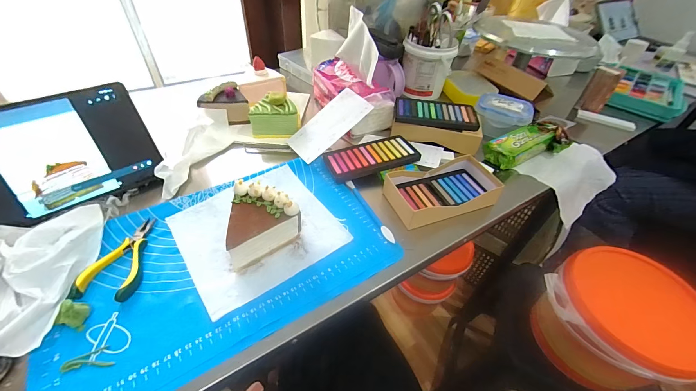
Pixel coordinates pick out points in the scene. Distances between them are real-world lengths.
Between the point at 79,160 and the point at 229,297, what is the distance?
0.995ft

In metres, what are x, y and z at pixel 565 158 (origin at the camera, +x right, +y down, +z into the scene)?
(0.411, -0.071, 0.558)

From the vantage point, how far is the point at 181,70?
181.7 cm

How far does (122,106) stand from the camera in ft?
1.458

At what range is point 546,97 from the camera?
2.293ft

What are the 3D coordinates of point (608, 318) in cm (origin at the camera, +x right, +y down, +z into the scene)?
(67.5, 31.9, 76.7)

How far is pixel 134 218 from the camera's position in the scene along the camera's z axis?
41.1cm

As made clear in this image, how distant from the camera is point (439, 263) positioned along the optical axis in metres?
0.911

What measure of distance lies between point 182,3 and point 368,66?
155.1 cm

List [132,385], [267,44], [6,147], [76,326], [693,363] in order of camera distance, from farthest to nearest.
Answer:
[267,44] → [693,363] → [6,147] → [76,326] → [132,385]

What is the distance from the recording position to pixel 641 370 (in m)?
0.439

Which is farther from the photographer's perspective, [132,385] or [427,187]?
[427,187]

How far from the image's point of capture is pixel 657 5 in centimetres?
115.0

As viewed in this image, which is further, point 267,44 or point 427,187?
point 267,44

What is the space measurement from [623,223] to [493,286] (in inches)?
19.31

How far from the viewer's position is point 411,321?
1.055 m

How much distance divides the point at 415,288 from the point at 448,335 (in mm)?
249

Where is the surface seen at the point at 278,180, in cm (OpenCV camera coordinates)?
(-11.3, -2.4, 48.0)

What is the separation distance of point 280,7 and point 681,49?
112.3 centimetres

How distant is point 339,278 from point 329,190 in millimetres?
162

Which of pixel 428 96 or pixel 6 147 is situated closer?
pixel 6 147

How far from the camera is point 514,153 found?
1.671ft

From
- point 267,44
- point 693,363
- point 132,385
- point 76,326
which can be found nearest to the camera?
point 132,385
